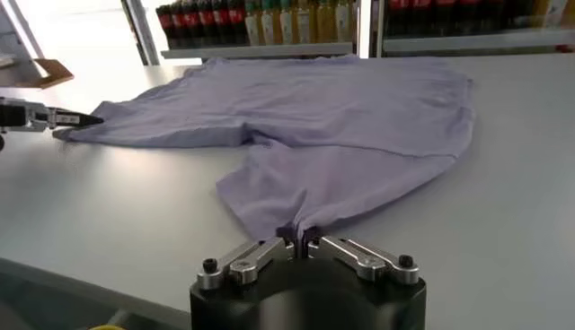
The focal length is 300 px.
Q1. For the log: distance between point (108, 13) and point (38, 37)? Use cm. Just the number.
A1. 90

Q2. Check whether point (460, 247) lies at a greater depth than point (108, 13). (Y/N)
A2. N

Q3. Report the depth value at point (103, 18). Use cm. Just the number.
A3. 209

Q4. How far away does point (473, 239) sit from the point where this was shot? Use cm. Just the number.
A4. 23

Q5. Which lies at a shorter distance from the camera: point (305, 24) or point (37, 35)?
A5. point (305, 24)

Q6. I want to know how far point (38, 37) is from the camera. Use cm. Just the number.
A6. 243

